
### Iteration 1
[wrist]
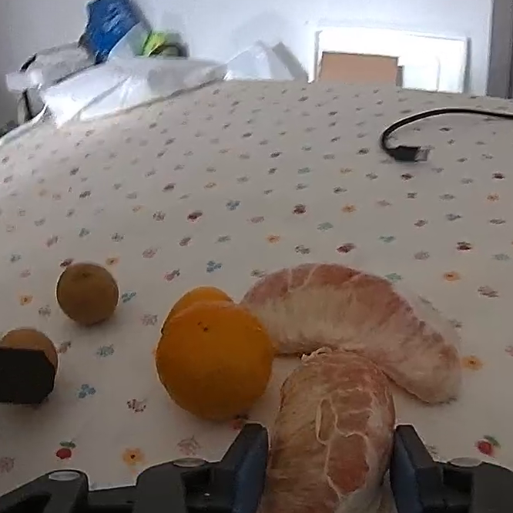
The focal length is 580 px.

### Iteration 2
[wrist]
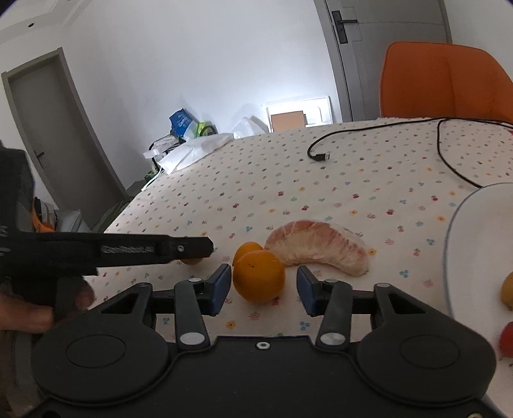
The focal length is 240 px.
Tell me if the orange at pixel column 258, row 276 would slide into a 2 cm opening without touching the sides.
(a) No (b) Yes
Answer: (a)
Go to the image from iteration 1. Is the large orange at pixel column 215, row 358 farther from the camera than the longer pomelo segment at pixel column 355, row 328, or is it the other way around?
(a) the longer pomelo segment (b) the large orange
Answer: (a)
